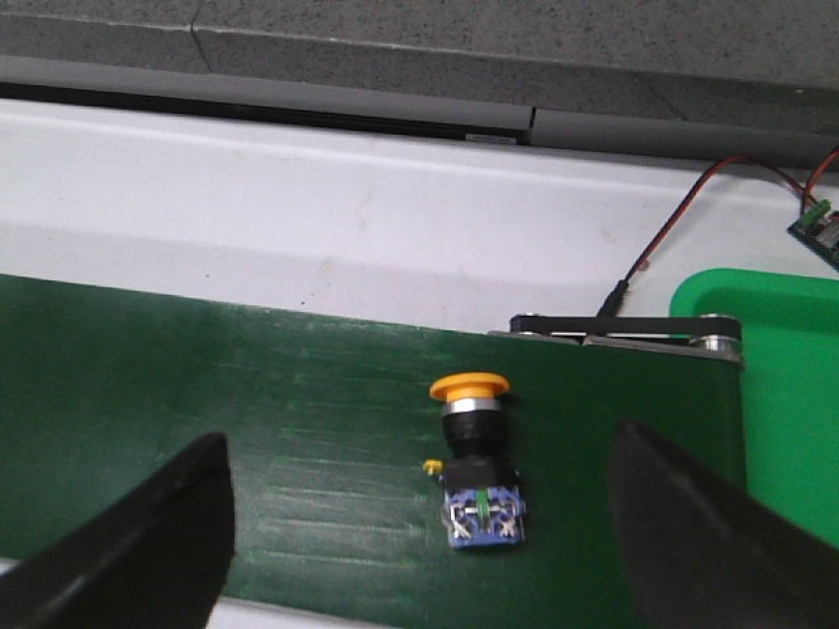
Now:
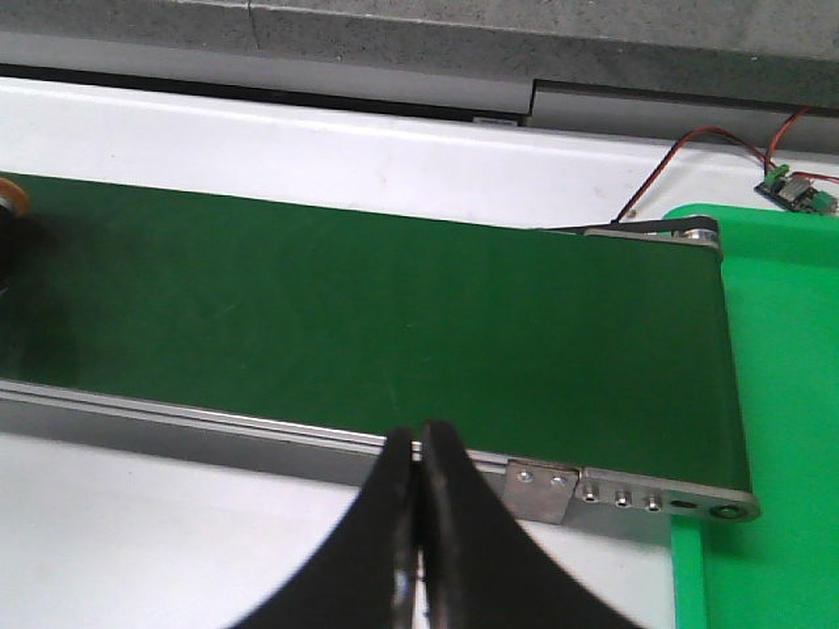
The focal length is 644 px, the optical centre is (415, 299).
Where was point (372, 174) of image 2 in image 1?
[351, 217]
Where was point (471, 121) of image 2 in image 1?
[463, 139]
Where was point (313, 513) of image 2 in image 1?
out of view
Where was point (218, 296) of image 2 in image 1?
[168, 439]
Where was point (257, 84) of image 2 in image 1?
[217, 99]
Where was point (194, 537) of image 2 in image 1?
out of view
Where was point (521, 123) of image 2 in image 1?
[520, 141]
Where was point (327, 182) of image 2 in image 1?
[299, 229]
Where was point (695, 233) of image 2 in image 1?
[713, 341]
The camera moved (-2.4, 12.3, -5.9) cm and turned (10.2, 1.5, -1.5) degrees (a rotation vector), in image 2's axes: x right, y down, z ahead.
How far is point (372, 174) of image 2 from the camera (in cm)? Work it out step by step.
In image 1: (351, 217)
Lens distortion: small
Without the rotation = (351, 217) rotated by (-10.2, -1.5, 1.5) degrees = (335, 330)
Shift in y = 330 - 174 = 156 px
Pixels from centre = 330 - 299 = 31 px
Depth = (focal length * move down - pixels from centre * move ahead) / shift = (644 * 12.3 - 31 * (-5.9)) / 156 = (7921.2 - (-182.9)) / 156 = 8104.1 / 156 = 51.9 cm
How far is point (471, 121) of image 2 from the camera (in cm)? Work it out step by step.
In image 1: (463, 139)
Lens distortion: small
Without the rotation = (463, 139) rotated by (-10.2, -1.5, 1.5) degrees = (448, 258)
Shift in y = 258 - 121 = 137 px
Pixels from centre = 258 - 299 = -41 px
Depth = (focal length * move down - pixels from centre * move ahead) / shift = (644 * 12.3 - (-41) * (-5.9)) / 137 = (7921.2 - 241.9) / 137 = 7679.3 / 137 = 56.1 cm
